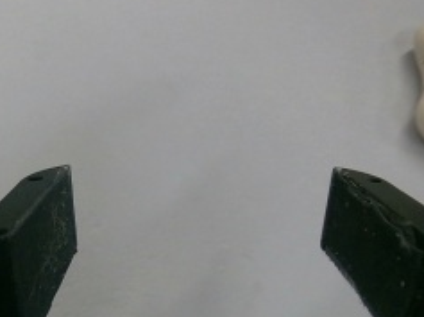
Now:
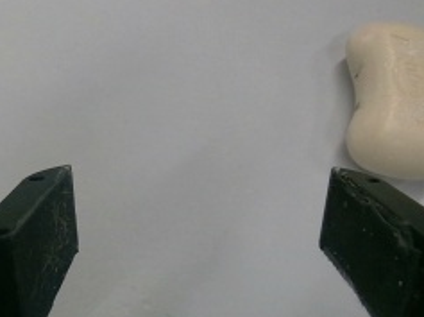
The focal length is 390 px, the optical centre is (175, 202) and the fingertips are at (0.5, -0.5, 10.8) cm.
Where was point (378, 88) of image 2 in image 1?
out of view
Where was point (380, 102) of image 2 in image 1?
out of view
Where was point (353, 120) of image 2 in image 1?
[422, 99]
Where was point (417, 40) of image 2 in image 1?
out of view
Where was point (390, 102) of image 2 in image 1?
out of view
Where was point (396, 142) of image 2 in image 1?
out of view
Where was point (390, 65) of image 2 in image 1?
out of view
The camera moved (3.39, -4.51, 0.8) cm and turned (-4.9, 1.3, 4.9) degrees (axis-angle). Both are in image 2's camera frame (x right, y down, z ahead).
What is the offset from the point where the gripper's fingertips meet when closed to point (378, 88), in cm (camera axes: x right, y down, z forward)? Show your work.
Same point in image 1: out of view, so can't triangulate
Depth by eye ≈ 20.3 cm
Right of the camera = (x - centre x) * depth / focal length = (378 - 175) * 20.3 / 390 = 10.6 cm
Down from the camera = (y - centre y) * depth / focal length = (88 - 202) * 20.3 / 390 = -5.9 cm
Offset = (right, down, depth) - fingertips = (10.6, -5.9, 20.3) - (0.5, -0.5, 10.8) = (10.1, -5.4, 9.5) cm
Between the fingers? no
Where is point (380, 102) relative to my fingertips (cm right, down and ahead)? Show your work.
Same point in image 1: out of view, so can't triangulate
Depth by eye ≈ 19.8 cm
Right of the camera = (x - centre x) * depth / focal length = (380 - 175) * 19.8 / 390 = 10.4 cm
Down from the camera = (y - centre y) * depth / focal length = (102 - 202) * 19.8 / 390 = -5.1 cm
Offset = (right, down, depth) - fingertips = (10.4, -5.1, 19.8) - (0.5, -0.5, 10.8) = (9.9, -4.6, 9.0) cm
Between the fingers? no
